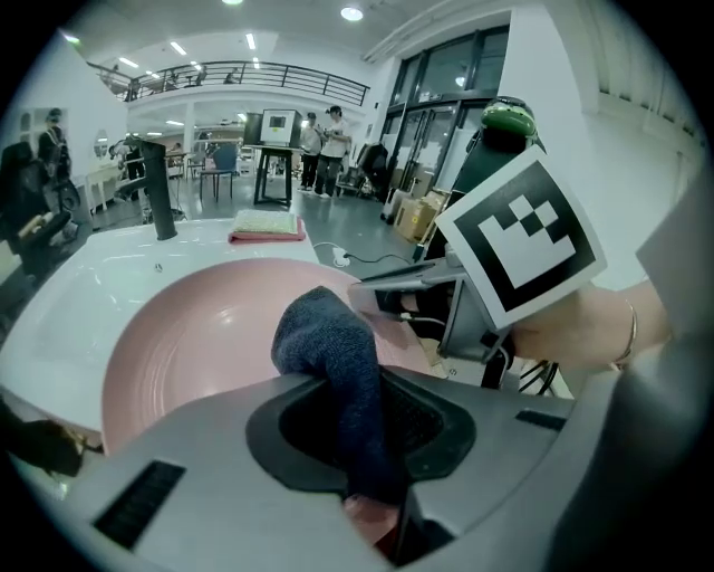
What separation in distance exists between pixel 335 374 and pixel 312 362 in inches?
0.60

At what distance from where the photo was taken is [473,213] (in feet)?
0.227

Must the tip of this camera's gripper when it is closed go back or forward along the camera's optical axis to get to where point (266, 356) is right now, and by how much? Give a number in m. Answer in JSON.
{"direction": "forward", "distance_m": 0.036}

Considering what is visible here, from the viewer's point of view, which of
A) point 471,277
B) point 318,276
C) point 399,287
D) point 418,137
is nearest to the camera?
point 471,277

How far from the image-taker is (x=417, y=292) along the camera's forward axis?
0.118 meters

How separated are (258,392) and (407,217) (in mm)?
2468

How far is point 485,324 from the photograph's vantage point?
0.268 ft

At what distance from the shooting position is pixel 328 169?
9.067 ft

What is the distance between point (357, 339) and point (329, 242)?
148.1 cm

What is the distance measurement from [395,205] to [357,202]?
3.642 ft

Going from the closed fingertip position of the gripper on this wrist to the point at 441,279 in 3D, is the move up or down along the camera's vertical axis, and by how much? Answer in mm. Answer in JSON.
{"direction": "up", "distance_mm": 55}

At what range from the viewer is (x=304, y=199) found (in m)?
2.586

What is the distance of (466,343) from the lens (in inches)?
3.57

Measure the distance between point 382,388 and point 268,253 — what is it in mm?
264

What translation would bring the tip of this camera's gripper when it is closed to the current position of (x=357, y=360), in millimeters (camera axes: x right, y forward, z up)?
(-6, -24, 12)

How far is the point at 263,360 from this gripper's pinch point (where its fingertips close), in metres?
0.104

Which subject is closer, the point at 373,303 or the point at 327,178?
the point at 373,303

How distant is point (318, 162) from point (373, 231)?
6.159 ft

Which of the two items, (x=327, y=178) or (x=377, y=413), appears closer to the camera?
(x=377, y=413)

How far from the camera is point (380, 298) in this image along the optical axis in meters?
0.141

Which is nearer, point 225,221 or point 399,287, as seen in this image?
point 399,287

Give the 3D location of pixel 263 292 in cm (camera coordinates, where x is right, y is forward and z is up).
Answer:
(-10.3, 18.1, -1.0)

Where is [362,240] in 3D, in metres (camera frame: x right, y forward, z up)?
(0.084, 1.760, 0.447)

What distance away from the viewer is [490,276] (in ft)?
0.231

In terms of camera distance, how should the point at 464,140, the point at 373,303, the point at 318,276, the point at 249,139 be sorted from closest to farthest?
the point at 373,303 < the point at 318,276 < the point at 249,139 < the point at 464,140

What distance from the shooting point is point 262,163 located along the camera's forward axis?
1710 millimetres

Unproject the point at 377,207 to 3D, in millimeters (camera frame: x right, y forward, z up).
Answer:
(498, 3403, 1607)
